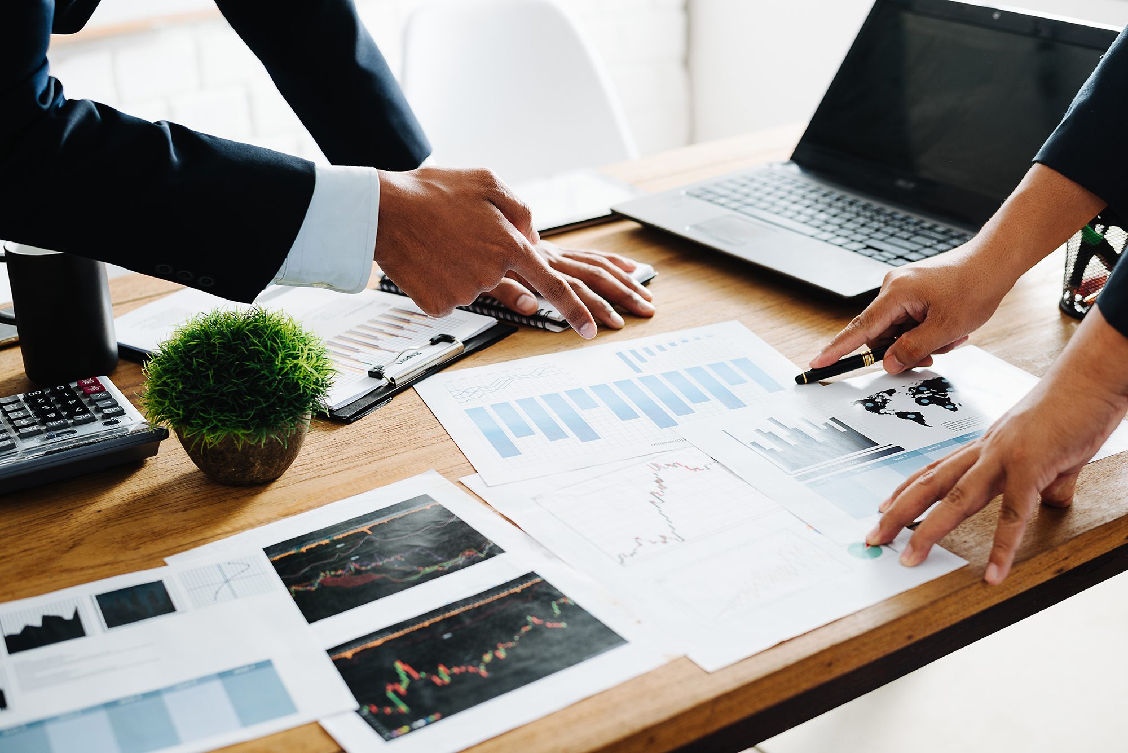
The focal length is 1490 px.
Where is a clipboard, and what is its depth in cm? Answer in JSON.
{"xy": [398, 383], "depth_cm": 115.6}
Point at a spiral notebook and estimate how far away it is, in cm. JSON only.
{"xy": [531, 320], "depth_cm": 125.9}
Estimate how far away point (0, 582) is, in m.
0.947
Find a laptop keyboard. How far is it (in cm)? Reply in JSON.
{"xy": [832, 216], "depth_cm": 140.5}
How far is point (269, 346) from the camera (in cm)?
99.0
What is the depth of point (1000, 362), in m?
1.171
